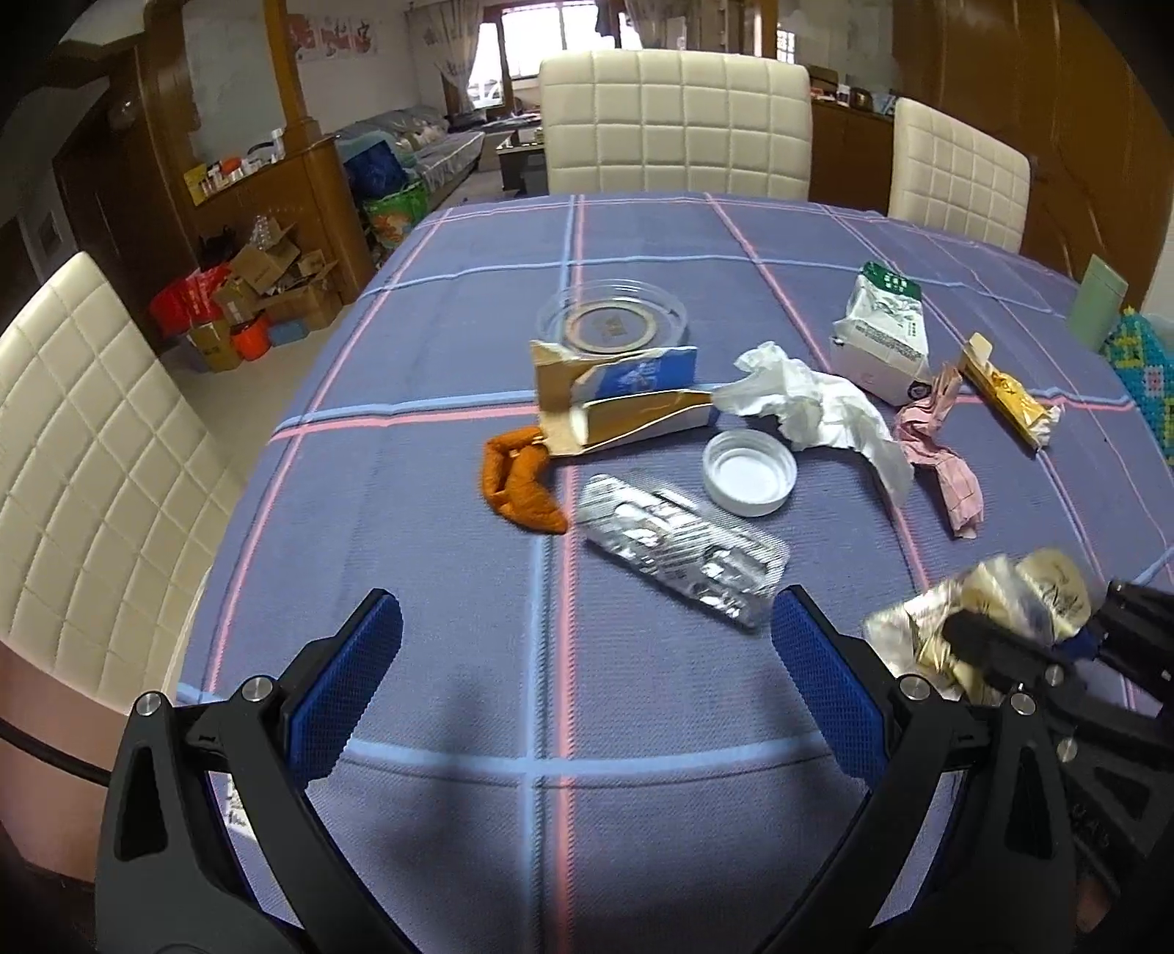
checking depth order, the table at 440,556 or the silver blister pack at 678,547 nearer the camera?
The silver blister pack
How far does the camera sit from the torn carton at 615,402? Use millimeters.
About 186 mm
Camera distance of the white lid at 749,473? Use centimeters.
About 18.1 cm
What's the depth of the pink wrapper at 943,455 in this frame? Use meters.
About 0.162 m
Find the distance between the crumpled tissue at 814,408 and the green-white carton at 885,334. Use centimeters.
About 7.3 cm
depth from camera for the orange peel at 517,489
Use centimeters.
About 17.1 cm
